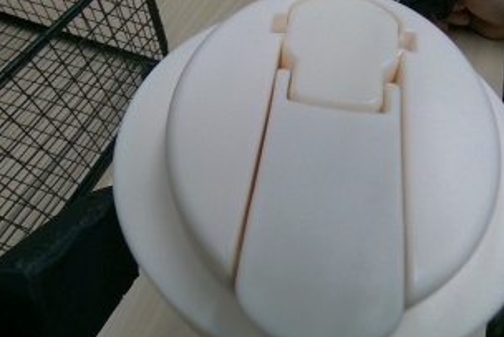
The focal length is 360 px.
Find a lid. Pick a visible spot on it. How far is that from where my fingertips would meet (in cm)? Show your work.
Where the fingertips would meet: pixel (311, 195), depth ≈ 11.4 cm
Lid: pixel (330, 191), depth ≈ 5.1 cm
Ahead = object depth − fingertip depth = 5.1 − 11.4 = -6.3 cm
Right of the fingertips ≈ -0.3 cm
Down from the fingertips ≈ -0.5 cm
Total distance = √(ahead² + right² + down²) = √((-6.3)² + (-0.3)² + (-0.5)²) = 6.3 cm
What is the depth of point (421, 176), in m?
0.053
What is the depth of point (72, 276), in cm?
6.2
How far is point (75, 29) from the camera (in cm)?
32.4
